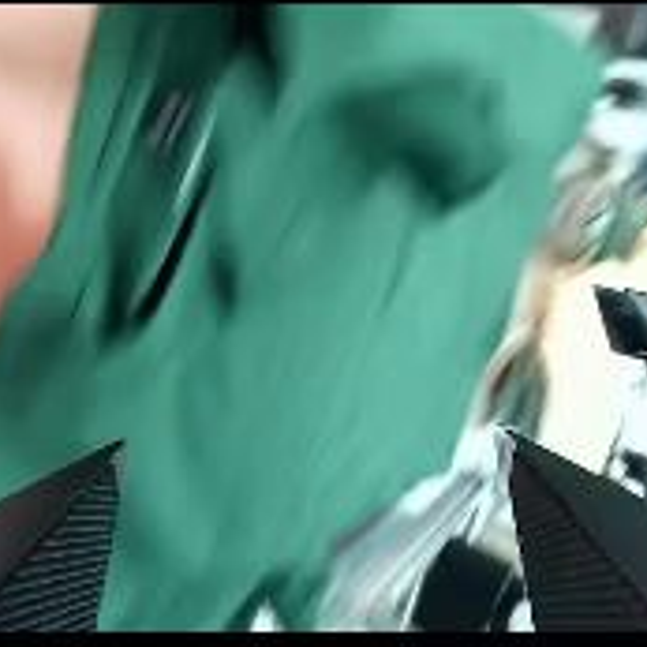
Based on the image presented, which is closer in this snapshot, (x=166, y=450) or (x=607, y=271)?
(x=166, y=450)

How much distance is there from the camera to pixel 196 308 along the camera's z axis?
0.335 meters

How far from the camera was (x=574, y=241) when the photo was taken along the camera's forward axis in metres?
0.973

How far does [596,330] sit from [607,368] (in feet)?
0.200

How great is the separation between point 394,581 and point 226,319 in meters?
0.508

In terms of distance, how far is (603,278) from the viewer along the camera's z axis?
39.04 inches

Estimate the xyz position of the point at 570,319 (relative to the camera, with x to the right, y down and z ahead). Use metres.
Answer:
(0.274, -0.004, 1.004)

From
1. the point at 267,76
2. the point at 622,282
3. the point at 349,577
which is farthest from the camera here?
the point at 622,282

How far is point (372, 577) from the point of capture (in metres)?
0.768

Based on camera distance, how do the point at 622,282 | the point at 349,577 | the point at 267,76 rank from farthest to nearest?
1. the point at 622,282
2. the point at 349,577
3. the point at 267,76

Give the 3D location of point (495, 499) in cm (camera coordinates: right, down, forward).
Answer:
(21.6, 22.1, 112.8)

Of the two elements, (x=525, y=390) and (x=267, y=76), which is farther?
(x=525, y=390)

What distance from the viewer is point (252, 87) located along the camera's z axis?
0.316 m

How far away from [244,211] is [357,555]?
0.428 meters

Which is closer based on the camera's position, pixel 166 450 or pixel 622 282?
pixel 166 450

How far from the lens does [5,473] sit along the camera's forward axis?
0.303 meters

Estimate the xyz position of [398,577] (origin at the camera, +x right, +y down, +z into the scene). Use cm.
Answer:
(6.7, 22.8, 80.2)

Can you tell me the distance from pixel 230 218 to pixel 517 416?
83.2 cm

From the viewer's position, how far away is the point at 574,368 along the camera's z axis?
104.2 cm

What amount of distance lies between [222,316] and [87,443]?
2.86 inches

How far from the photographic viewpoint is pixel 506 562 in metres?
0.886

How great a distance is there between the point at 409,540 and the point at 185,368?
0.548 metres

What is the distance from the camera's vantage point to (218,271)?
1.112 feet
